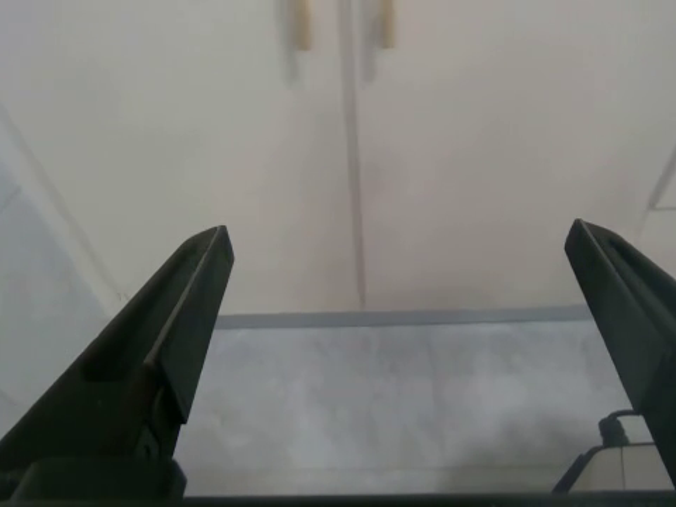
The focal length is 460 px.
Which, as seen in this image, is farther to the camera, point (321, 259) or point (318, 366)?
point (318, 366)

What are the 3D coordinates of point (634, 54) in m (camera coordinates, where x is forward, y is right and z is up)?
(0.462, 0.309, 0.208)

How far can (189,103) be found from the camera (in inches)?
20.48

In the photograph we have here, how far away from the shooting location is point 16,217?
1.981ft

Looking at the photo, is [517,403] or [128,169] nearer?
[128,169]

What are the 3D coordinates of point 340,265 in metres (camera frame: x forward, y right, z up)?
(0.695, 0.005, -0.018)

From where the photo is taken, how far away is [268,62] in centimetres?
48.5

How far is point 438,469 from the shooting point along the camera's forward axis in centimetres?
67.6

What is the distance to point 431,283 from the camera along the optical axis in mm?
720

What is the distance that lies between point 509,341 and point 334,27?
2.026 ft

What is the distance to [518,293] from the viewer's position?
0.73 meters

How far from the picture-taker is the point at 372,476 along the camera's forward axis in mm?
680

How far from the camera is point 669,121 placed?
51.4 centimetres

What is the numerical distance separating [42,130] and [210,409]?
475 mm

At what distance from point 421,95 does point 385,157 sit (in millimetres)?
87

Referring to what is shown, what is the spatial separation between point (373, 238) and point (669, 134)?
1.272ft

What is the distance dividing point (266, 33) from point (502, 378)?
637 millimetres

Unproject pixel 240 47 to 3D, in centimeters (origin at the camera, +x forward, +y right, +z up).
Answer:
(47.6, -9.8, 20.9)

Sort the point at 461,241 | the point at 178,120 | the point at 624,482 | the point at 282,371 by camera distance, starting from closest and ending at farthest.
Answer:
1. the point at 624,482
2. the point at 178,120
3. the point at 461,241
4. the point at 282,371

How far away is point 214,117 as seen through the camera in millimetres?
532

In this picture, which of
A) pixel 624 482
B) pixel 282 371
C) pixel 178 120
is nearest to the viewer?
pixel 624 482

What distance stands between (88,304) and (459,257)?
571 mm
